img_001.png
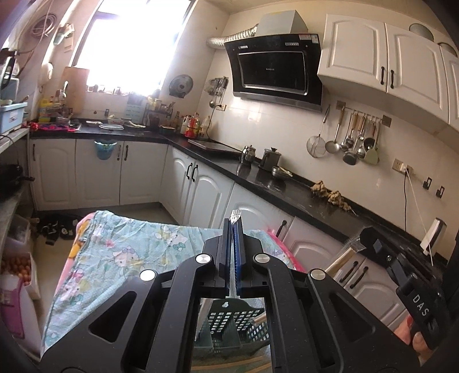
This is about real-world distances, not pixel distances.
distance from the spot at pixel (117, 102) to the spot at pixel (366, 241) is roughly 2.00 metres
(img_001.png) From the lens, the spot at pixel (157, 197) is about 1.63 metres away.
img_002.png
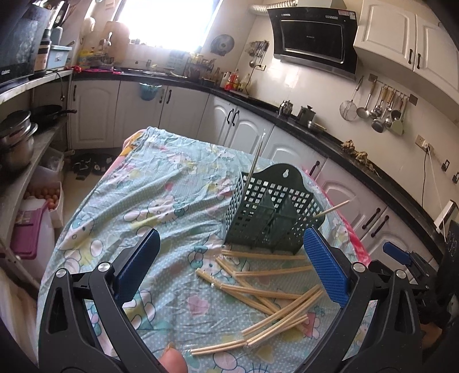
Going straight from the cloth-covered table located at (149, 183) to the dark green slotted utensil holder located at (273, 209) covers 0.27 metres.
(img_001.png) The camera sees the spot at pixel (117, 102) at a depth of 1.41 metres.
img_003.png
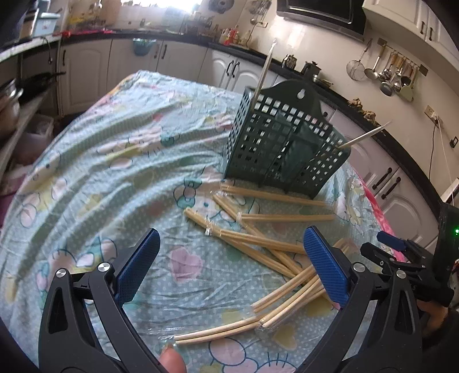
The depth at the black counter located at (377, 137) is 0.51 metres.
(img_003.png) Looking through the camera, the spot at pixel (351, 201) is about 0.34 metres away.
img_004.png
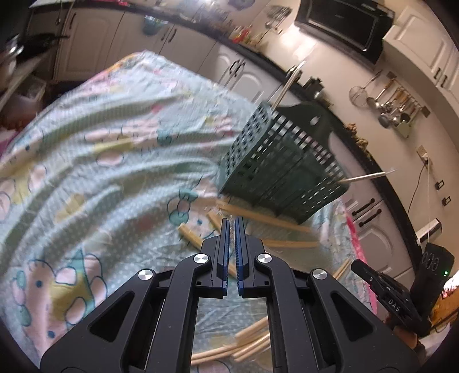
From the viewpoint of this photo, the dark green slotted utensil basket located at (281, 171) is 0.21 metres away.
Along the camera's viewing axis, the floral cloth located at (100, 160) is 0.16 metres out.
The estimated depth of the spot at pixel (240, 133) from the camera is 0.24 metres.
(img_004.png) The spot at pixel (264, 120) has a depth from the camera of 0.19 metres.
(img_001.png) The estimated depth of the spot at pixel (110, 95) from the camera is 1.33 metres.
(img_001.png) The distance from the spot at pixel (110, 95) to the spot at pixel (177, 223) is 1.45 metres.
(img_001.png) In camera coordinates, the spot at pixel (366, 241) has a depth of 0.11 metres.
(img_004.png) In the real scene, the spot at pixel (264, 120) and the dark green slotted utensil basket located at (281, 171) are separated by 0.07 metres, point to point.
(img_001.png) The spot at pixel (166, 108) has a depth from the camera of 1.75 metres.
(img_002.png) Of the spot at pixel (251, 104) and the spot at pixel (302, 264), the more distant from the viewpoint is the spot at pixel (251, 104).
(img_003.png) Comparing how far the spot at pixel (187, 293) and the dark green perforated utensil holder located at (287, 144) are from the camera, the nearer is the spot at pixel (187, 293).
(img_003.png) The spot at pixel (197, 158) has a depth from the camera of 0.26 metres.
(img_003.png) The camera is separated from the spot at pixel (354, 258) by 0.22 metres.
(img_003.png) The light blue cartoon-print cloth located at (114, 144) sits 0.22 metres from the camera.
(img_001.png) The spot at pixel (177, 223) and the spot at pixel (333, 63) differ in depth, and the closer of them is the spot at pixel (333, 63).
